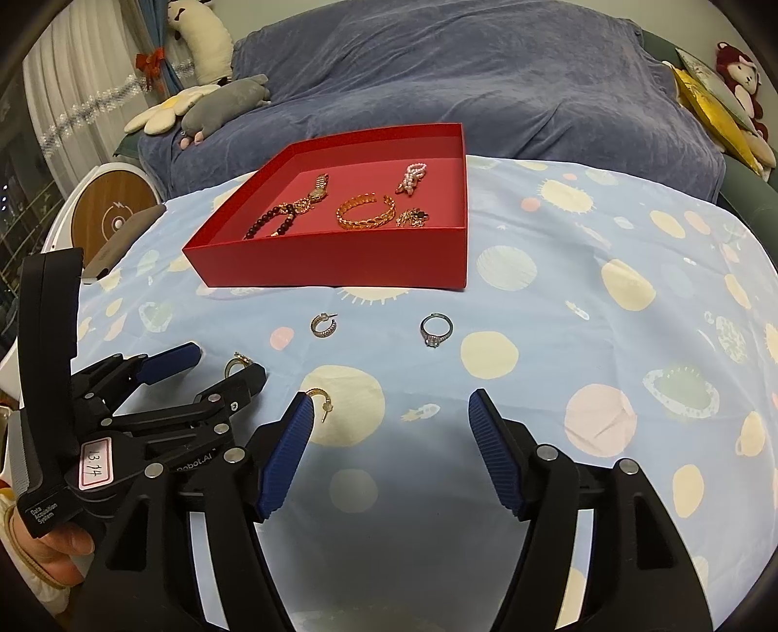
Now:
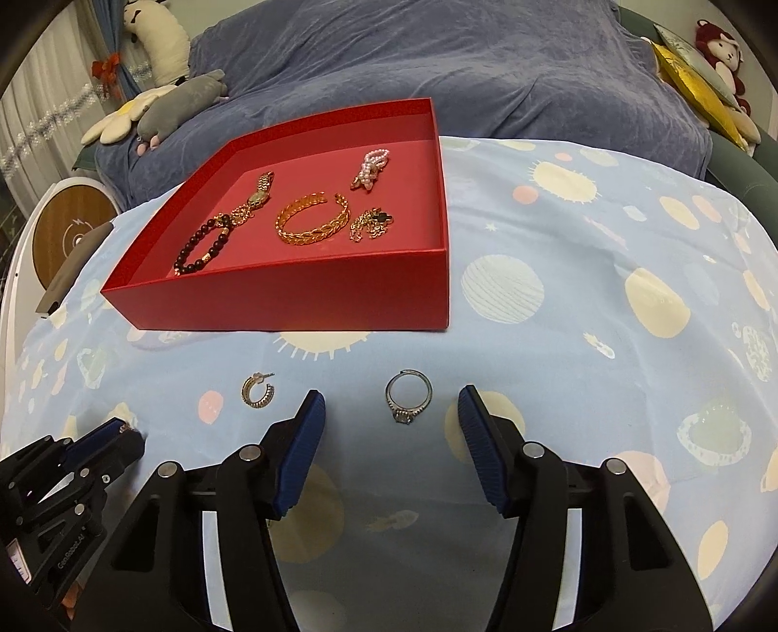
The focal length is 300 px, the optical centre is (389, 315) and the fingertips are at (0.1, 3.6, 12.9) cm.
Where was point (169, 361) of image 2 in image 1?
[241, 308]
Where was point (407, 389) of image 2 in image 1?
[435, 325]
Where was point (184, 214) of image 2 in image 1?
[250, 201]
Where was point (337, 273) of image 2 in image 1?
[385, 245]
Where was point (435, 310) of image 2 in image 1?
[457, 273]
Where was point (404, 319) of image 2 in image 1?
[435, 278]
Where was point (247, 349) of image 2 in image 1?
[314, 298]
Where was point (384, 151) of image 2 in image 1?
[422, 165]
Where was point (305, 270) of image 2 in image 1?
[360, 240]
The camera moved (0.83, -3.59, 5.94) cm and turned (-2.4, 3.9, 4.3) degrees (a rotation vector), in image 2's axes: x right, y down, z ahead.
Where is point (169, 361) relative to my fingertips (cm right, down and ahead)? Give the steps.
Same point in image 1: (241, 308)
Lens distortion: too large to triangulate
Depth by eye ≈ 15.7 cm
Right of the camera ≈ -14.5 cm
Down from the camera ≈ 3.1 cm
Offset = (right, down, depth) − fingertips = (-14.5, 3.1, 15.7) − (0.1, 3.6, 12.9) = (-14.6, -0.5, 2.8) cm
Would closing now pinch that exact spot? no
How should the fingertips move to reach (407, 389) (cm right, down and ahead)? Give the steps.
Same point in image 1: (435, 325)
Lens distortion: small
Without the rotation = (435, 325) rotated by (2.4, -3.9, -4.3) degrees = (414, 310)
Disparity in y = 310 − 389 = -79 px
Pixels from centre = 310 − 315 = -5 px
Depth = (focal length × move down − pixels from centre × move ahead) / disparity = (300 × (-3.59) − (-5) × 5.94) / (-79) = (-1077 − (-29.7)) / (-79) = -1047.3 / (-79) = 13.3 cm
Right of the camera = (x − centre x) × depth / focal length = (407 − 389) × 13.3 / 300 = 0.8 cm
Down from the camera = (y − centre y) × depth / focal length = (389 − 315) × 13.3 / 300 = 3.3 cm
Offset = (right, down, depth) − fingertips = (0.8, 3.3, 13.3) − (0.1, 3.6, 12.9) = (0.7, -0.3, 0.4) cm
Would closing now pinch that exact spot? yes
